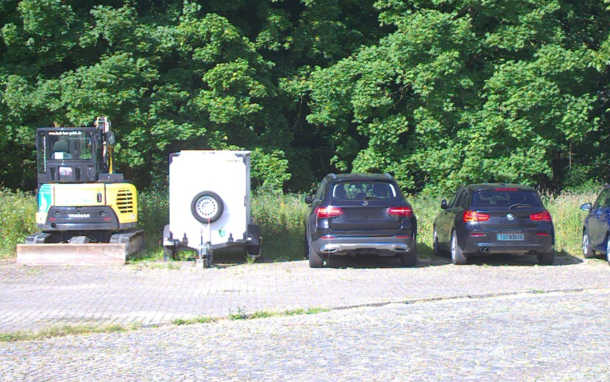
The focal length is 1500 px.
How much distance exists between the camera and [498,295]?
20.3 meters

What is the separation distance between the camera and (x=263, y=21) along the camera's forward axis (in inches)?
1721

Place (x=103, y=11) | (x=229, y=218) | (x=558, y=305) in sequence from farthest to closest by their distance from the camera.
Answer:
(x=103, y=11)
(x=229, y=218)
(x=558, y=305)

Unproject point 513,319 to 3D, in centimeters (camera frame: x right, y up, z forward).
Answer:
(231, -141, 1664)

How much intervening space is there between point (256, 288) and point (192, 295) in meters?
1.88

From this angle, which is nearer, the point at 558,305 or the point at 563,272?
the point at 558,305

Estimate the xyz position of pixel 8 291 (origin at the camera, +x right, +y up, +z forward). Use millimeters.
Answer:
(-4431, -1497, 22542)

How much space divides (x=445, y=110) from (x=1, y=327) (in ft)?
78.4

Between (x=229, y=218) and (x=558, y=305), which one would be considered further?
(x=229, y=218)

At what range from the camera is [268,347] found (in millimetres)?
13888

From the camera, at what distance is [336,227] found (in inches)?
1008

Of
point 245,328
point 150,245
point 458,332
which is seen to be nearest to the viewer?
point 458,332

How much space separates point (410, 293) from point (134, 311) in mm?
4104

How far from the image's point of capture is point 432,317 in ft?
55.4

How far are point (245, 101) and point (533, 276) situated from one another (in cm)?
1588

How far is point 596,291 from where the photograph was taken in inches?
837

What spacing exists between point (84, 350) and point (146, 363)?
1.71 metres

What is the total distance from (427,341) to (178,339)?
8.48 feet

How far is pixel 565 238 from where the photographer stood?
25.7m

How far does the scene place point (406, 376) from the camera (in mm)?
11762

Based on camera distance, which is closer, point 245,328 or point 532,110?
point 245,328

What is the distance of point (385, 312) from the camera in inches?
715

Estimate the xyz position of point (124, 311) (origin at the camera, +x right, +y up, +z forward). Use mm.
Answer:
(-2283, -1503, 19002)
